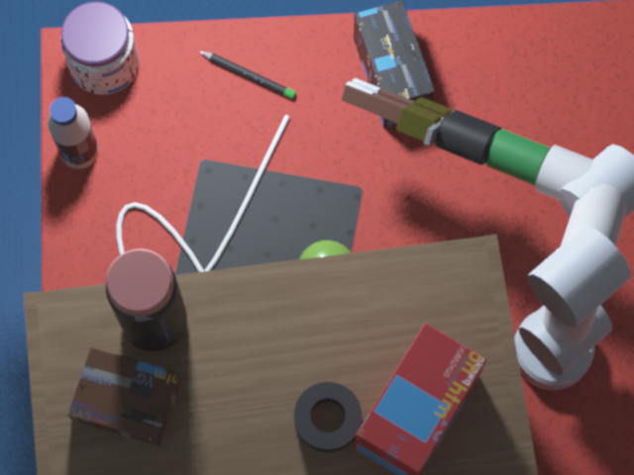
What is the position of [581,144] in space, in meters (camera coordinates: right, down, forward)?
(0.324, -0.113, 1.935)

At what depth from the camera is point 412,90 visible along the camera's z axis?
6.158 ft

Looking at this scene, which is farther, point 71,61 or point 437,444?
point 71,61

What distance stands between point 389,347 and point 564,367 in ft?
1.03

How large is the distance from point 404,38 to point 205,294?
1.766 feet

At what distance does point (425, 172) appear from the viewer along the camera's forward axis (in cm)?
192.4

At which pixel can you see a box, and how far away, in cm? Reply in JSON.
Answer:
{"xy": [419, 403], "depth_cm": 139.4}

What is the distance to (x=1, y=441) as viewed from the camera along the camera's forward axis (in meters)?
2.72

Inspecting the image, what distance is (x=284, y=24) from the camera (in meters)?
1.98

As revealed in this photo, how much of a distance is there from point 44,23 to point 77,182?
3.625 feet

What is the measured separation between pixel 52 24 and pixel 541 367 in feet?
4.81

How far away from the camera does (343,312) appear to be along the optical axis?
149.2cm

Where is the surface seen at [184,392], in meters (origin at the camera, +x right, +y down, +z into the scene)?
(-0.123, 0.144, 1.469)

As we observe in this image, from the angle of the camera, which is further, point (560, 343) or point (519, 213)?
point (519, 213)

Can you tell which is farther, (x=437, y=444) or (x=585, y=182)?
(x=585, y=182)

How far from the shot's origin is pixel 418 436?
4.546 feet

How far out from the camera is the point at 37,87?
9.558 ft

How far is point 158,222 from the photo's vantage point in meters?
1.91
